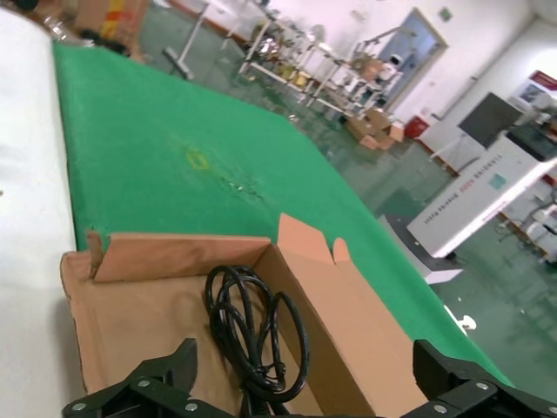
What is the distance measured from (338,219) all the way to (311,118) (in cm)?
380.1

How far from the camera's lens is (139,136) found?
48.0cm

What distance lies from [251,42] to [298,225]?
4.712m

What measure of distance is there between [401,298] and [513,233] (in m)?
6.043

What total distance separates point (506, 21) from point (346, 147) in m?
4.238

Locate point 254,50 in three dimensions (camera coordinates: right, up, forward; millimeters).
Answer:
(-329, 2049, 4322)

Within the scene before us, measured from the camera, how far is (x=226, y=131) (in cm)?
65.3

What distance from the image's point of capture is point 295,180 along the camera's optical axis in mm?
671

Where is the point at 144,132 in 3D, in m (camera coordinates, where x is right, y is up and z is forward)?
(-0.197, 0.114, 0.493)

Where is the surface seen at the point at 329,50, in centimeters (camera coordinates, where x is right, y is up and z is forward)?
(60.4, 197.4, 418.5)

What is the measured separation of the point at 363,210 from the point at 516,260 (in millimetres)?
5013

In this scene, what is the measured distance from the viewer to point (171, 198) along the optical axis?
41.9cm

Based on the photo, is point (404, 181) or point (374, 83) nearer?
point (404, 181)

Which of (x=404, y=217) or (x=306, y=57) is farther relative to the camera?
(x=306, y=57)

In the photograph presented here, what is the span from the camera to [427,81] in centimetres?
605.6

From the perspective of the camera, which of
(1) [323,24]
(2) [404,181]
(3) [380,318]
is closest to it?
(3) [380,318]

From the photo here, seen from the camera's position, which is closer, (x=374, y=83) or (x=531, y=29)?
(x=374, y=83)

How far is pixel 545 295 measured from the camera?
4148 millimetres

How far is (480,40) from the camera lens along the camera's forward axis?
19.178 feet

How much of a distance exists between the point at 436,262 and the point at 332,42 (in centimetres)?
396.0

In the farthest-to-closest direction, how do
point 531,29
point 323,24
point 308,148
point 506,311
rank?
point 531,29, point 323,24, point 506,311, point 308,148

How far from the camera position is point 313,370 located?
1.074ft

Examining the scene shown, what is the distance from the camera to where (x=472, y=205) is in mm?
2102
